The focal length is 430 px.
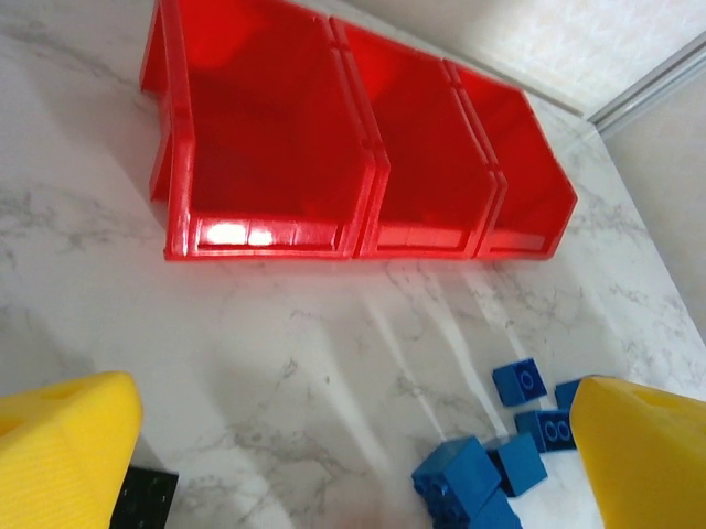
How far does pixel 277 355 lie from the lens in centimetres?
26.6

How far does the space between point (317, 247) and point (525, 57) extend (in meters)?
0.565

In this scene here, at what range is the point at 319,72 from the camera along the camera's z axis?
311 mm

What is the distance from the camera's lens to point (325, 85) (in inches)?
11.94

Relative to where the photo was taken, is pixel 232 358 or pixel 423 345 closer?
pixel 232 358

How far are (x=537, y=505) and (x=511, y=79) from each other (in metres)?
0.609

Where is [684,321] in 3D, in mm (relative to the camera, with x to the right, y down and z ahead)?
(473, 83, 606)

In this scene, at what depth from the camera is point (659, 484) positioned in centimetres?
7.3

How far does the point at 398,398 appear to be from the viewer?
0.980 feet

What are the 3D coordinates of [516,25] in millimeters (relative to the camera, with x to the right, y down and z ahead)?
(232, -332, 599)

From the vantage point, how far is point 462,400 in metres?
0.327

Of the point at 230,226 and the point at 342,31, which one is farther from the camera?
the point at 342,31

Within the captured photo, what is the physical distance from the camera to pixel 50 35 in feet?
0.924

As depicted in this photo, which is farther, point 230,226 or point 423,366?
point 423,366

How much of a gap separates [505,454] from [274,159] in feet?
0.874

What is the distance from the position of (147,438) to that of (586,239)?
544mm

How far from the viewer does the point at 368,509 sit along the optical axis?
0.253 m

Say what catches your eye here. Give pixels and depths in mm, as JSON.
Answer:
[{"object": "blue lego", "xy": [565, 393], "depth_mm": 379}, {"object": "black lego", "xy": [146, 498], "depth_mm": 183}]
